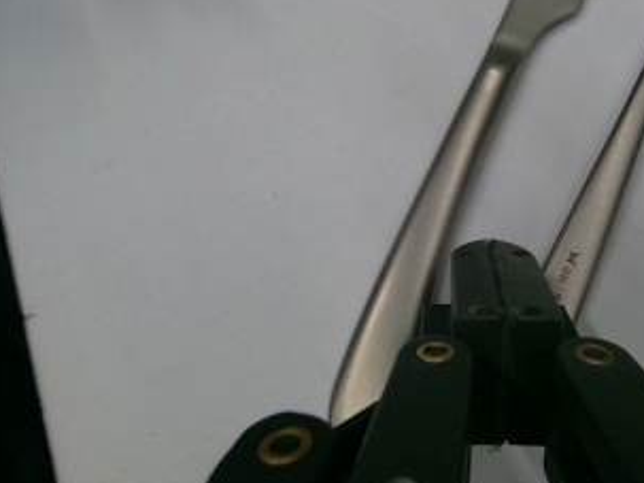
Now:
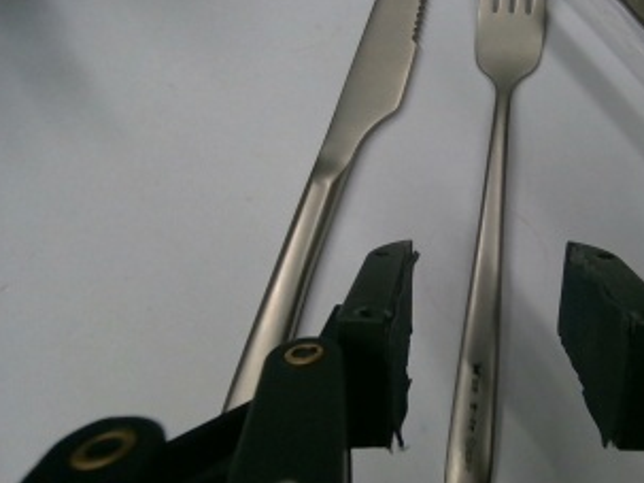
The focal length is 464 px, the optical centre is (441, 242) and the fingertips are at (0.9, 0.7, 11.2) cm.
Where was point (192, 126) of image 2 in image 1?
[341, 15]
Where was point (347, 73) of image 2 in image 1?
out of view
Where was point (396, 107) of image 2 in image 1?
[574, 8]
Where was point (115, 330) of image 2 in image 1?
[232, 218]
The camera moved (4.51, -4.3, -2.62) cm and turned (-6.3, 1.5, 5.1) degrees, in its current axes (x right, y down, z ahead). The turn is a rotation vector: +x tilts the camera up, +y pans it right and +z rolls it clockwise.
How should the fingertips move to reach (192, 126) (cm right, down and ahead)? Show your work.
Match in image 1: (341, 15)
Lens distortion: small
With the camera's turn undone = (341, 15) rotated by (6.3, -1.5, -5.1) degrees = (298, -43)
Shift in y = -43 − 126 = -169 px
Pixels from centre = -43 − 242 = -285 px
Depth = (focal length × move down − pixels from centre × move ahead) ÷ shift = (464 × (-4.3) − (-285) × (-2.62)) ÷ (-169) = (-1995.2 − 746.7) ÷ (-169) = -2741.9 ÷ (-169) = 16.2 cm
Right of the camera = (x − centre x) × depth ÷ focal length = (192 − 441) × 16.2 ÷ 464 = -8.7 cm
Down from the camera = (y − centre y) × depth ÷ focal length = (126 − 242) × 16.2 ÷ 464 = -4.0 cm
From the fingertips = (right, down, depth) − fingertips = (-8.7, -4.0, 16.2) − (0.9, 0.7, 11.2) = (-9.6, -4.7, 5.0) cm
Would the fingertips close on that exact spot? no
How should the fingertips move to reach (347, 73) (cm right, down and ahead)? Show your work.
Match in image 1: out of view, so can't triangulate
Estimated depth ≈ 16.3 cm
Right of the camera = (x − centre x) × depth ÷ focal length = (347 − 441) × 16.3 ÷ 464 = -3.3 cm
Down from the camera = (y − centre y) × depth ÷ focal length = (73 − 242) × 16.3 ÷ 464 = -5.9 cm
From the fingertips = (right, down, depth) − fingertips = (-3.3, -5.9, 16.3) − (0.9, 0.7, 11.2) = (-4.2, -6.6, 5.1) cm
Would the fingertips close on that exact spot? no
